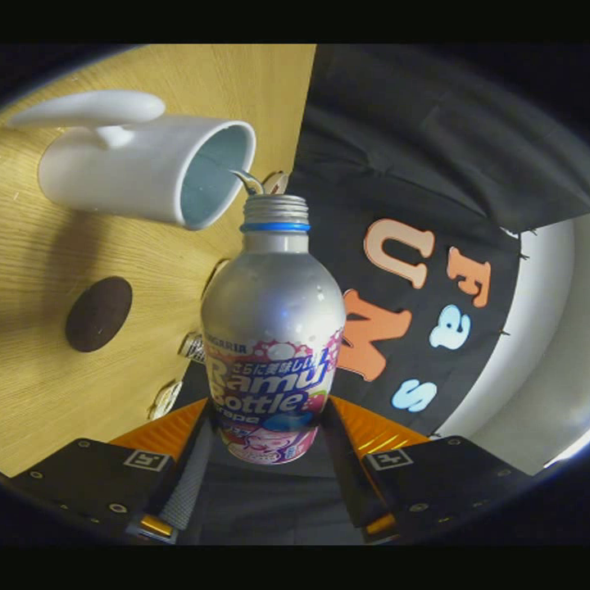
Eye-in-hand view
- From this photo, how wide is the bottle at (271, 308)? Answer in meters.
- 0.057 m
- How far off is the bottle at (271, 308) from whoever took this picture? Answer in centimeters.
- 9.2 cm
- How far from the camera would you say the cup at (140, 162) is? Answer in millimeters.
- 90 mm
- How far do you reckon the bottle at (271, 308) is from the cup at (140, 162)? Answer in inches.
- 3.5 in
